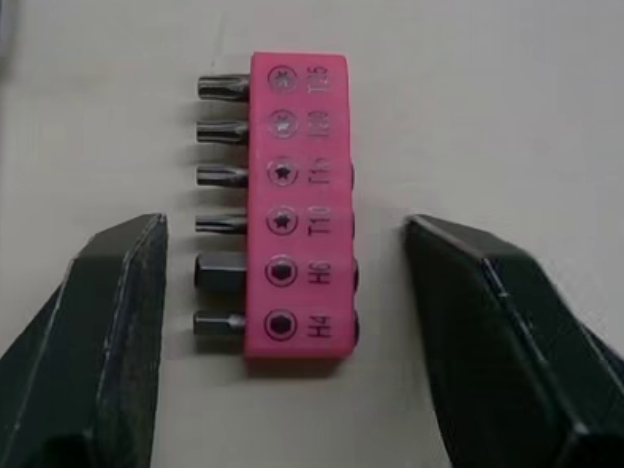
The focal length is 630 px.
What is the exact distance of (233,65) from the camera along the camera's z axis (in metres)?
0.105

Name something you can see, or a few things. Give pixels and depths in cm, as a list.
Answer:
- pink bit strip [298,207]: 9.2 cm

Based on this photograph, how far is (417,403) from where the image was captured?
9.3 cm

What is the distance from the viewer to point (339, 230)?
0.302ft

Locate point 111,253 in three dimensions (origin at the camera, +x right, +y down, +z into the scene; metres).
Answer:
(-0.026, 0.002, 0.079)

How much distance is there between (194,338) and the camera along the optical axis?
92mm

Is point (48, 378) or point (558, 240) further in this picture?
point (558, 240)

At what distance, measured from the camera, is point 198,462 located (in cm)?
8.8

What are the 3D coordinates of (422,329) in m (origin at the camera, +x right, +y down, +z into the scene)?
(0.017, 0.015, 0.101)

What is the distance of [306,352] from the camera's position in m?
0.088

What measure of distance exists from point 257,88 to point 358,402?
50mm

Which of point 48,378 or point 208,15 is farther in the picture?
point 208,15

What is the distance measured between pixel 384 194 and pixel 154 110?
0.041m

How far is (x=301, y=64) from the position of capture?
0.099 m

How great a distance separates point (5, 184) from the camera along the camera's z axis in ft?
0.315

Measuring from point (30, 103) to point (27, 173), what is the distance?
0.042 feet

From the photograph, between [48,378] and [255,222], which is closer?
[48,378]
